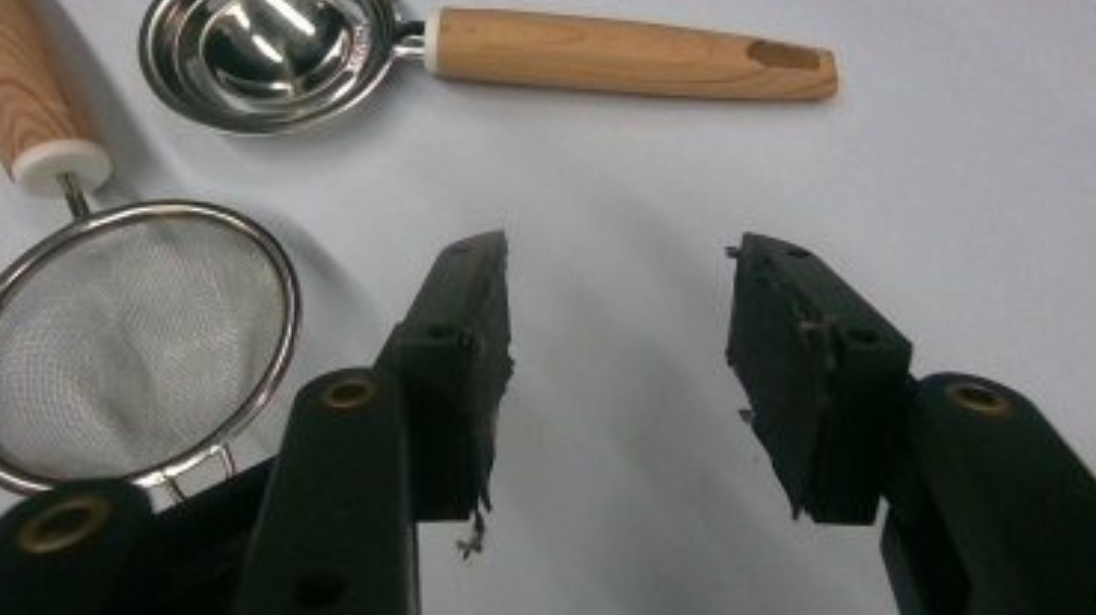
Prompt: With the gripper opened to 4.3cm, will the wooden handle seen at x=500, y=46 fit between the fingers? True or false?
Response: True.

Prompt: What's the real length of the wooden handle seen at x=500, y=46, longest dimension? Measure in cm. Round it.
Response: 12cm.

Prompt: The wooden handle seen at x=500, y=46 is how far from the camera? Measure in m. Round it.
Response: 0.18m.

